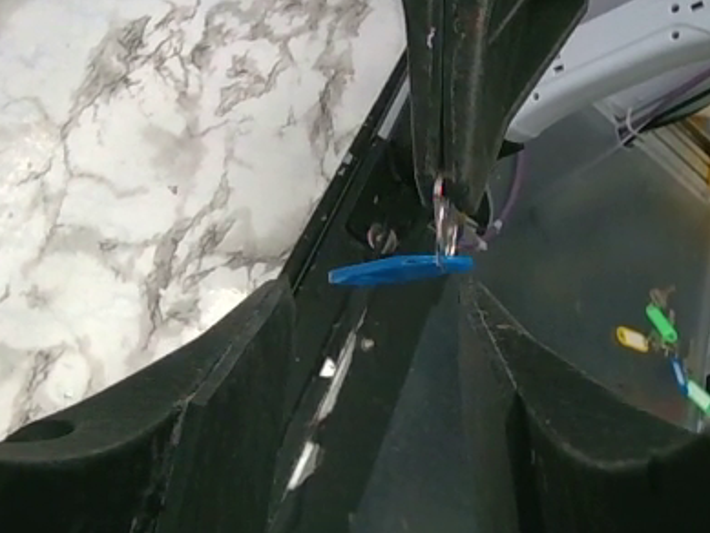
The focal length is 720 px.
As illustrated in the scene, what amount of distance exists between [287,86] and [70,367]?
307mm

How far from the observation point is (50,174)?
0.529 m

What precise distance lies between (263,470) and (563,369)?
0.052 meters

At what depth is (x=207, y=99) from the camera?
1.996ft

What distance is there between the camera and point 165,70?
23.49 inches

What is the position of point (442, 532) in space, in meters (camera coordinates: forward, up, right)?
(0.614, -0.222, 0.074)

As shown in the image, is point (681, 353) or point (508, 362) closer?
point (508, 362)

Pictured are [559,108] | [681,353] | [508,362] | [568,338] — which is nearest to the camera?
[508,362]

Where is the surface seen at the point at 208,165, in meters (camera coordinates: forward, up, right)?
(0.594, 0.084, -0.120)

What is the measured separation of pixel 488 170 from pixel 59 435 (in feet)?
0.383

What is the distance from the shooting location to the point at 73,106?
1.804 feet

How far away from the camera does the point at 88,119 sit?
553 mm

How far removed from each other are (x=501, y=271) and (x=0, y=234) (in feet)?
1.480

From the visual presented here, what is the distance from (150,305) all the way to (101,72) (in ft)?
0.625

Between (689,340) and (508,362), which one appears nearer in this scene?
(508,362)

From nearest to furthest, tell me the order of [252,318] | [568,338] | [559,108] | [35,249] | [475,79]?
[252,318] < [475,79] < [35,249] < [559,108] < [568,338]

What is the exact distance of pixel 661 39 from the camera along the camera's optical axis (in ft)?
1.559

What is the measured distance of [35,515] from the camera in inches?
1.99

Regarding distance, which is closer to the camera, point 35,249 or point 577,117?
point 35,249

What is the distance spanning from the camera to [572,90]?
53.5cm

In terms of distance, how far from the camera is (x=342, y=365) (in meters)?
0.609

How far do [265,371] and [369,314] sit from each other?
517 millimetres

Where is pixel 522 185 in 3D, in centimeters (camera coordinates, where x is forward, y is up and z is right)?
(77.5, 9.0, 18.5)
